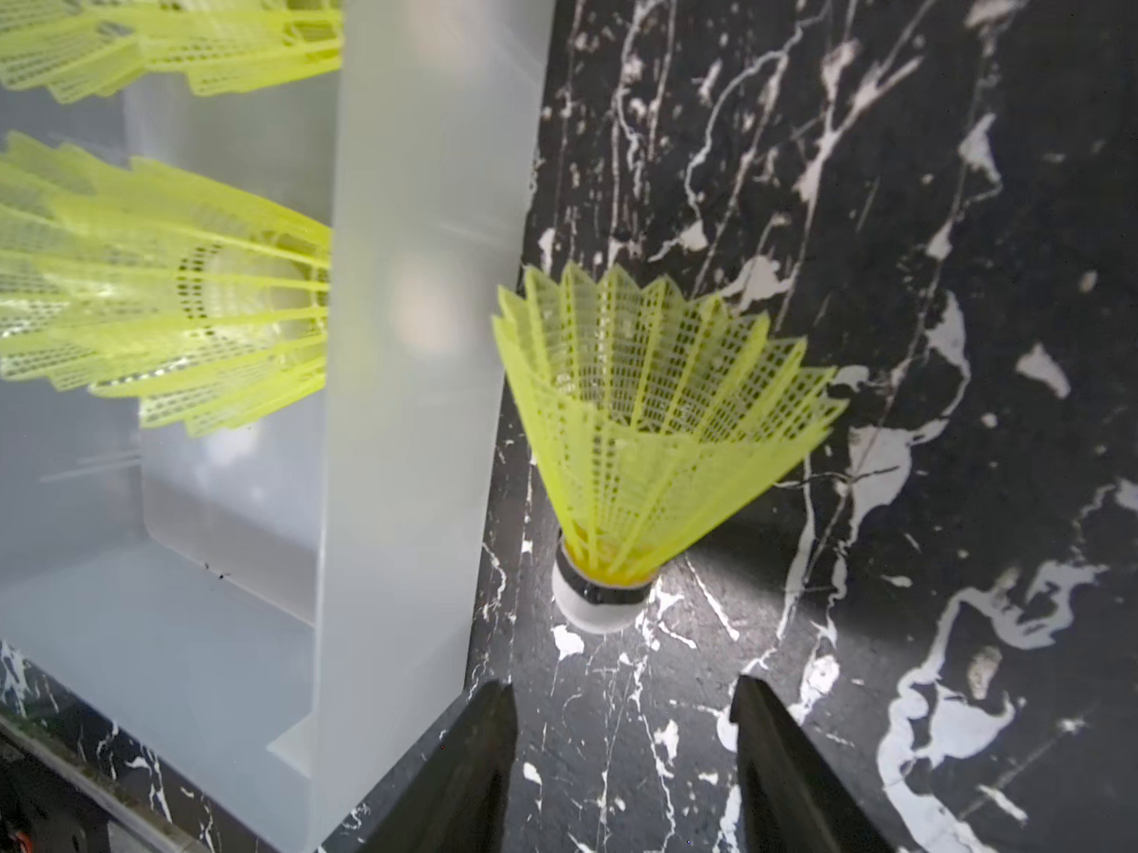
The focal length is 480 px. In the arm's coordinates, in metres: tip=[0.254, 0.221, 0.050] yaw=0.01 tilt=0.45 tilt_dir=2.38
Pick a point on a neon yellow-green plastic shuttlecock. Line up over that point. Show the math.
Neon yellow-green plastic shuttlecock: at (144, 282)
Spot straight below the gripper: (676, 606)
Gap right in the image ~ -0.112 m
Gap up in the image ~ 0.079 m
Image right, in the arm's axes = (cos(yaw), sin(yaw)) = (cos(0.01), sin(0.01)) = (1.000, 0.010)
Image up, in the arm's axes = (-sin(yaw), cos(yaw)) = (-0.010, 1.000)
Move = gap right * image right + gap up * image up = -0.112 * (1.000, 0.010) + 0.079 * (-0.010, 1.000) = (-0.113, 0.078) m
Target = tip + move = (0.254, 0.221) + (-0.113, 0.078) = (0.141, 0.299) m
Length of the move = sqrt((-0.113)**2 + 0.078**2) = 0.137 m
Lined up before moving (within 0.02 m)? 0.137 >= 0.02, so no
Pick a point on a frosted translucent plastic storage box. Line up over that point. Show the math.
Frosted translucent plastic storage box: at (277, 670)
Spot straight below the gripper: (676, 606)
Gap right in the image ~ -0.132 m
Gap up in the image ~ -0.035 m
Image right, in the arm's axes = (cos(yaw), sin(yaw)) = (cos(0.01), sin(0.01)) = (1.000, 0.010)
Image up, in the arm's axes = (-sin(yaw), cos(yaw)) = (-0.010, 1.000)
Move = gap right * image right + gap up * image up = -0.132 * (1.000, 0.010) + (-0.035) * (-0.010, 1.000) = (-0.132, -0.036) m
Target = tip + move = (0.254, 0.221) + (-0.132, -0.036) = (0.122, 0.185) m
Length of the move = sqrt((-0.132)**2 + (-0.036)**2) = 0.137 m
Lined up before moving (within 0.02 m)? 0.137 >= 0.02, so no
